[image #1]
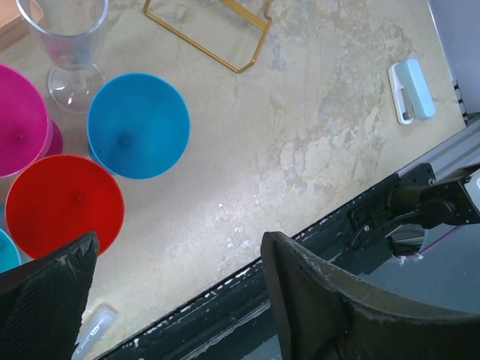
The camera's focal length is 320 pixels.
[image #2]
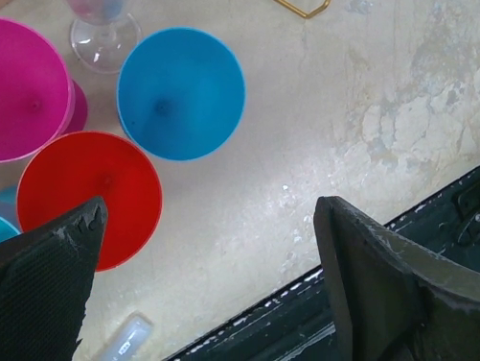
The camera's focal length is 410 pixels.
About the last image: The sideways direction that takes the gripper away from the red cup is right.
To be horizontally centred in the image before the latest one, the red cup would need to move right.
